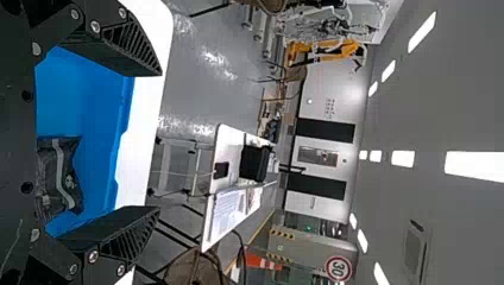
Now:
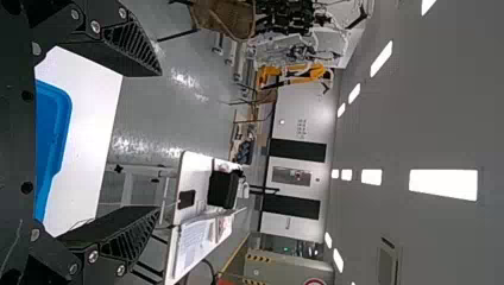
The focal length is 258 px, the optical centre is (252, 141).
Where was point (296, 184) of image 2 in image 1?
[322, 164]
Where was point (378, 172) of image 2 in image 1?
[411, 154]
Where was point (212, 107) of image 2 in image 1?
[240, 85]
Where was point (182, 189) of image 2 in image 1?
[217, 160]
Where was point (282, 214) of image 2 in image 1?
[306, 193]
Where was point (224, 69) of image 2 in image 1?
[253, 46]
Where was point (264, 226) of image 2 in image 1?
[288, 204]
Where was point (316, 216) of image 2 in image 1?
[342, 197]
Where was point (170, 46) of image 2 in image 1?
[202, 22]
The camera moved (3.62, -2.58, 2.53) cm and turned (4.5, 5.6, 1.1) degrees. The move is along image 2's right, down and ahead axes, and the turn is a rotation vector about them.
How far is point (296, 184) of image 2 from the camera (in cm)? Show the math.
Match in image 1: (322, 164)
Lens distortion: small
Corrected for the turn = (322, 164) rotated by (-4.5, -5.6, -1.1) degrees = (297, 183)
Disparity in x = 297 − 296 = 1 px, too small to triangulate
Estimated depth ≈ 840.8 cm
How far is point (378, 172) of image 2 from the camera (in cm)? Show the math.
Match in image 1: (411, 154)
Lens distortion: small
Corrected for the turn = (411, 154) rotated by (-4.5, -5.6, -1.1) degrees = (379, 171)
Disparity in x = 379 − 378 = 1 px, too small to triangulate
Estimated depth ≈ 452.4 cm
